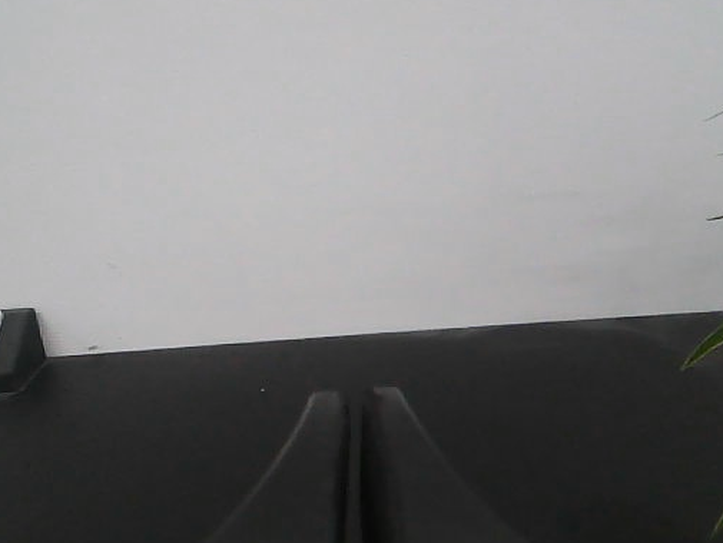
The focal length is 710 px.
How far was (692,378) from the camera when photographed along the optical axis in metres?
0.783

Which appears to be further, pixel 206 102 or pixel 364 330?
pixel 364 330

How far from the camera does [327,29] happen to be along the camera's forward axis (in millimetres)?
778

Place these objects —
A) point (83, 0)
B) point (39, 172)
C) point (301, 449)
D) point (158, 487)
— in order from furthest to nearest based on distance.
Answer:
1. point (39, 172)
2. point (83, 0)
3. point (158, 487)
4. point (301, 449)

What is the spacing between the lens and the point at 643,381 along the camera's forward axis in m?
0.780

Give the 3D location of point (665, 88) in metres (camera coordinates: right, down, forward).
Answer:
(0.349, -0.211, 0.824)

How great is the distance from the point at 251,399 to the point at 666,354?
482 millimetres

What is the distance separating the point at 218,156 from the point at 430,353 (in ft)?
1.131

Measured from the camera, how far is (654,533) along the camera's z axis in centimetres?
56.0

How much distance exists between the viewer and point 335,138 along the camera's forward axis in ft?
2.709

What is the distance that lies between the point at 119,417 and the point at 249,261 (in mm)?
240

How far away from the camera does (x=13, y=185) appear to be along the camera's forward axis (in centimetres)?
82.8

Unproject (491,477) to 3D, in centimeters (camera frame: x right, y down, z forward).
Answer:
(11.5, 18.3, 63.2)

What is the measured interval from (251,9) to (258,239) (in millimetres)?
267

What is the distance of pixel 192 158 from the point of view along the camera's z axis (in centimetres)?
82.7

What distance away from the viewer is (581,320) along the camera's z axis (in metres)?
0.939

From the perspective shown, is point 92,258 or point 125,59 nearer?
point 125,59

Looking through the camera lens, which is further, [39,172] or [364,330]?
[364,330]

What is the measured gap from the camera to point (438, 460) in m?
0.095

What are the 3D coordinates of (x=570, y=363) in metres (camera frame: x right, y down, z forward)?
(0.241, 0.106, 0.824)

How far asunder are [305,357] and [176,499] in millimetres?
277

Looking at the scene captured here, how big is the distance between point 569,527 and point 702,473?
5.75 inches

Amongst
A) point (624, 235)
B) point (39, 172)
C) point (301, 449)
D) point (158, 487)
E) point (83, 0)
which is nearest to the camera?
point (301, 449)
